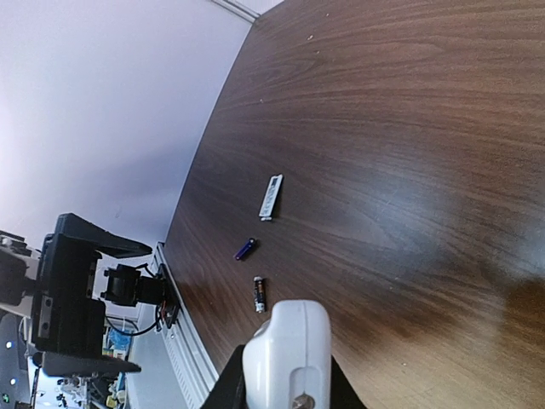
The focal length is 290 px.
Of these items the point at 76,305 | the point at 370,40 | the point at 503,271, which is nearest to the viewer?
the point at 503,271

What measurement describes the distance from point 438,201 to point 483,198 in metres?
0.036

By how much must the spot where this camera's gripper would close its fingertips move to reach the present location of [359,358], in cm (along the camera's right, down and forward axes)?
(6.6, 7.1, 11.2)

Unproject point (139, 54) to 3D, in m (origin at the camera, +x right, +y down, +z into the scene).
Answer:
(-0.361, -0.391, 0.633)

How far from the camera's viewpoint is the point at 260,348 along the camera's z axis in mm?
59

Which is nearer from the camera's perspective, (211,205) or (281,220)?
(281,220)

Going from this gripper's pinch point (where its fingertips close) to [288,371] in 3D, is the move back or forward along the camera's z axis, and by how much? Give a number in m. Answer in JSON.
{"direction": "back", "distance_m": 0.038}

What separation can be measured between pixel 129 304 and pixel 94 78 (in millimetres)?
559

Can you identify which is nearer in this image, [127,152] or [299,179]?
[299,179]

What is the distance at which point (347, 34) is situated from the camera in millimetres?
338

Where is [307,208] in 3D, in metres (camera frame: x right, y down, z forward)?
(0.034, 0.006, 0.311)

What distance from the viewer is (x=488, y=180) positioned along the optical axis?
0.531 ft

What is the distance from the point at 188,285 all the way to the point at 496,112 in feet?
1.775

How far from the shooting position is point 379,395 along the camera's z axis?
0.178 metres

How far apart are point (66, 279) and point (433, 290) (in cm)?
28.6

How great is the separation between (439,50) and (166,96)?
670mm

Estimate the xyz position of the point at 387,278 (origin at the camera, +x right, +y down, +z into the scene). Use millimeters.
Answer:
(87, 59, 210)

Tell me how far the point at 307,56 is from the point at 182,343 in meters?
0.547

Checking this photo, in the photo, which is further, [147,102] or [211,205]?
[147,102]

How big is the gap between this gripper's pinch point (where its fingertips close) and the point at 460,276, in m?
0.141

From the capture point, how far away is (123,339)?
2.841 feet

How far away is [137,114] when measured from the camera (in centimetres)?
67.1

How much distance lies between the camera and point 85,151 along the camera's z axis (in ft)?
2.049

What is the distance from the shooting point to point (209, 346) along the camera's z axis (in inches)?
15.95

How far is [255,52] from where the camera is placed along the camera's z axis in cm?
59.9

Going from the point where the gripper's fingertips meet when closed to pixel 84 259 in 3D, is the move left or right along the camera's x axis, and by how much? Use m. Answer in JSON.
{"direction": "left", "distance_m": 0.174}

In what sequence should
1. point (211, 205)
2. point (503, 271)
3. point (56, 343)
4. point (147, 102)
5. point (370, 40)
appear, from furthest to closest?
point (147, 102) → point (211, 205) → point (370, 40) → point (56, 343) → point (503, 271)
